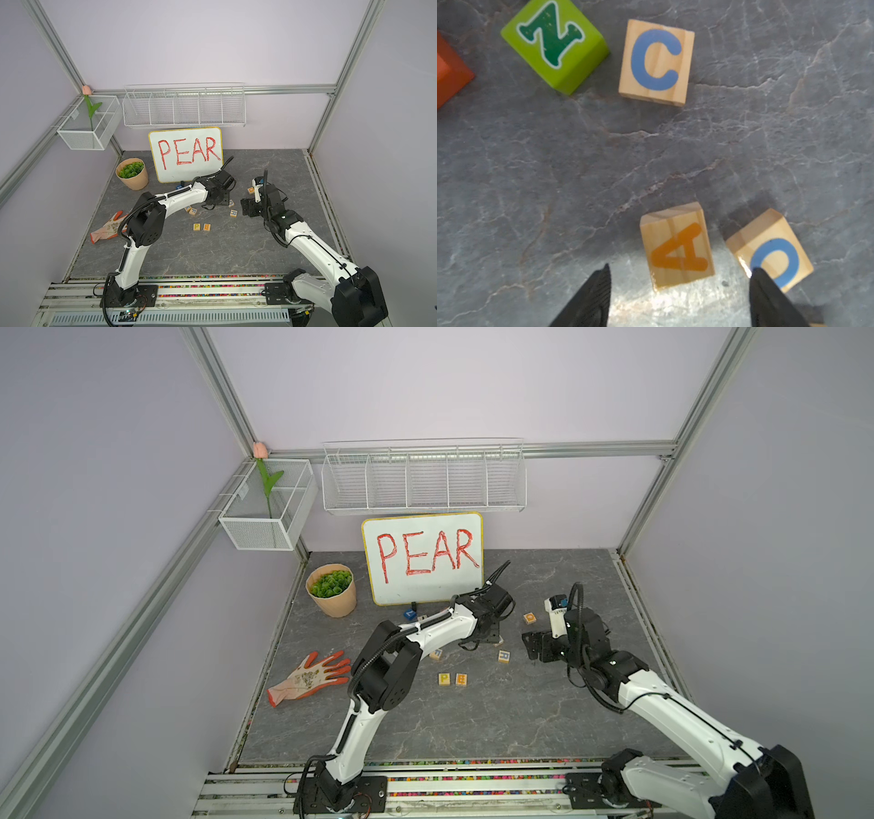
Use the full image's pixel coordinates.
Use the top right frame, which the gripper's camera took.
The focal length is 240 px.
Give the lateral move that would center the gripper on the block near (x=676, y=243). Report lengths in centimeters.
Answer:
right 0.2
